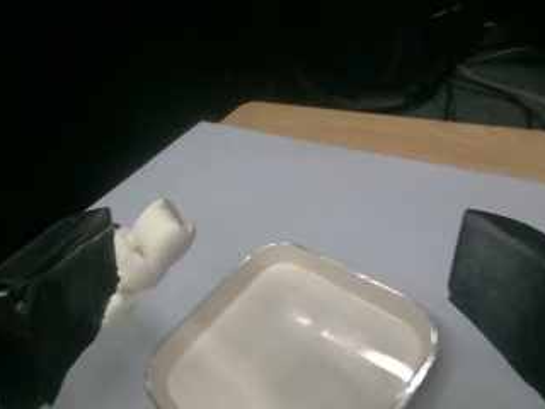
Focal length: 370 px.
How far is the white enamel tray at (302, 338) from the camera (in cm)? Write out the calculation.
True span ≈ 17.1 cm
Opposite edges: (177, 326), (433, 326)
Apparent span = 433 - 177 = 256 px
Depth = focal length · true span / apparent span = 370 · 17.1 / 256 = 24.7 cm
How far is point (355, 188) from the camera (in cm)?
34.8
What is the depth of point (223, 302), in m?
0.290
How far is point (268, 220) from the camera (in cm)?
35.8
